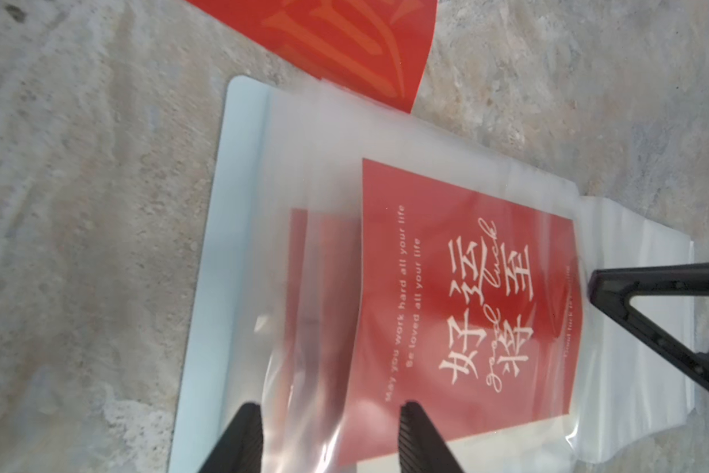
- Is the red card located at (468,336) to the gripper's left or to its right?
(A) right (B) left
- A
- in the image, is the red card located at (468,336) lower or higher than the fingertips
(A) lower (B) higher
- B
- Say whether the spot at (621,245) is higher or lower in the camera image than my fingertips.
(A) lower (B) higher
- B
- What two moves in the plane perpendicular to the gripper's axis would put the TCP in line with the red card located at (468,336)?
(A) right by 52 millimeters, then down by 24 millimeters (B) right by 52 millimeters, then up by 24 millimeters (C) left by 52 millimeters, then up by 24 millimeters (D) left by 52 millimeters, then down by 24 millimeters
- A
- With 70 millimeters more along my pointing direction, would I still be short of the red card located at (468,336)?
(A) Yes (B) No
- B
